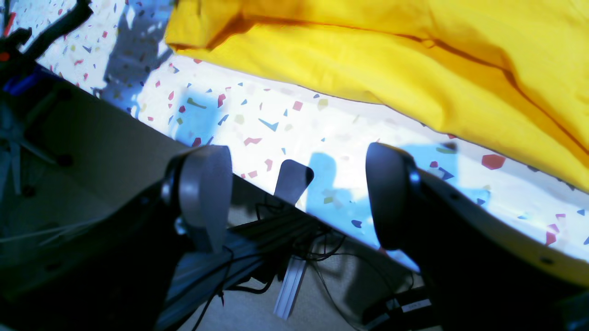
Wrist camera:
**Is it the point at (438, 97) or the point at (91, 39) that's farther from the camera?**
The point at (91, 39), I'd say.

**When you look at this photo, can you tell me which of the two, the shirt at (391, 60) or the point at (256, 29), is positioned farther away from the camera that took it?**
My answer is the point at (256, 29).

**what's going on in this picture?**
A dark two-finger gripper is at the edge of a white speckled table with a yellow cloth lying on it, with a grey floor and some cables below.

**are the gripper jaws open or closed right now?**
open

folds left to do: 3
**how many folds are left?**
There are 3 folds left.

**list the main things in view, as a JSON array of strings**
["yellow cloth", "speckled white tabletop", "two dark gripper fingers", "cables", "office chair base", "grey floor"]

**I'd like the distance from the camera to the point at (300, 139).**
Somewhere near 0.25 metres.

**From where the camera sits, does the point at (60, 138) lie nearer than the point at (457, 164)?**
No.

